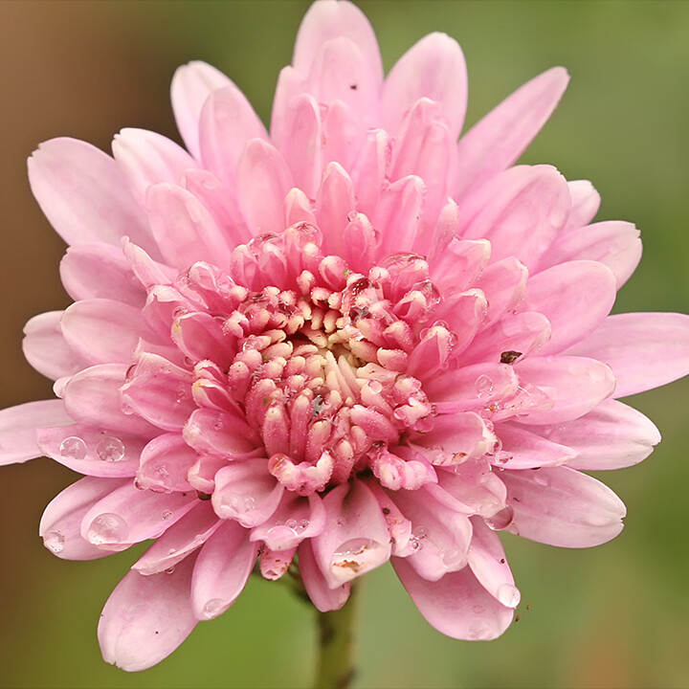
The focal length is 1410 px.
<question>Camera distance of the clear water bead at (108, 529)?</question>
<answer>10.4 cm</answer>
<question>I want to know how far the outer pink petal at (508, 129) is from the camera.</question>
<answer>12.0 cm</answer>
